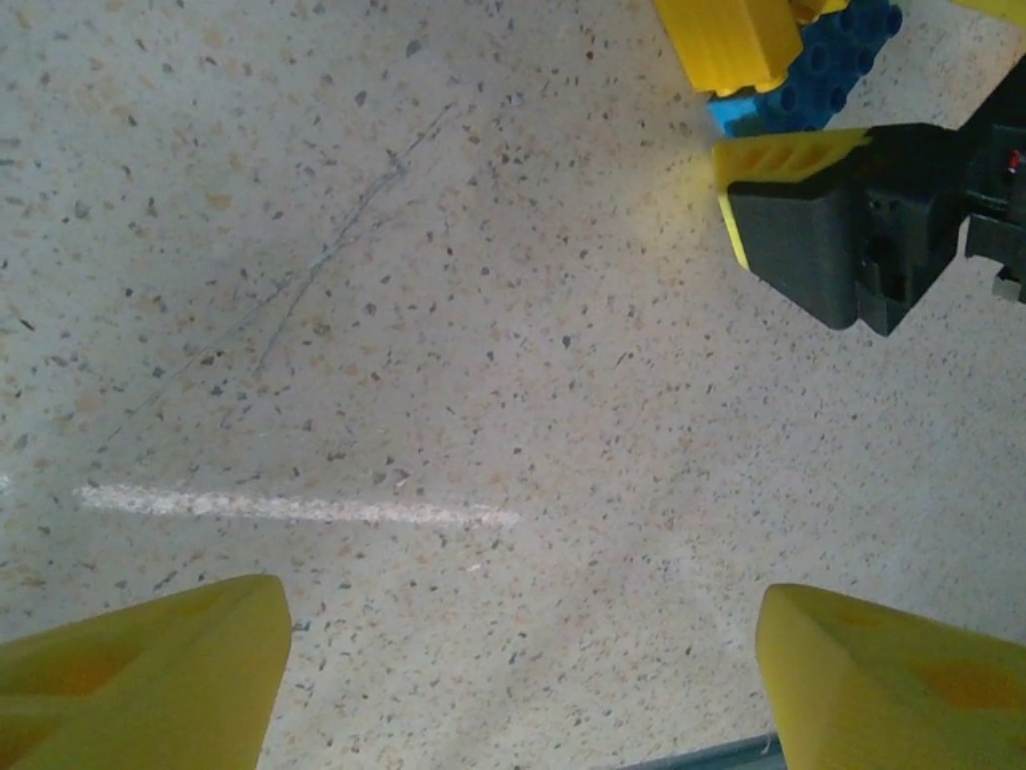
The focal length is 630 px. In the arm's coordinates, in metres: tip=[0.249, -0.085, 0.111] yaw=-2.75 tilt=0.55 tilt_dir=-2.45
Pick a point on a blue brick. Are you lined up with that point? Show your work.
Blue brick: pixel (842, 44)
Where the gripper would land: (343, 407)
Gap right in the picture ≈ 0.160 m
Gap up in the picture ≈ 0.102 m
Picture right, in the arm's axes = (cos(yaw), sin(yaw)) = (cos(-2.75), sin(-2.75)) = (-0.924, -0.382)
Picture up, in the arm's axes = (-sin(yaw), cos(yaw)) = (0.382, -0.924)
Move = gap right × picture right + gap up × picture up = 0.160 × (-0.924, -0.382) + 0.102 × (0.382, -0.924) = (-0.109, -0.155) m
Target = tip + move = (0.249, -0.085) + (-0.109, -0.155) = (0.140, -0.240) m
Length of the move = √((-0.109)² + (-0.155)²) = 0.189 m
Lined up (within 0.02 m)? 0.189 ≥ 0.02, so no
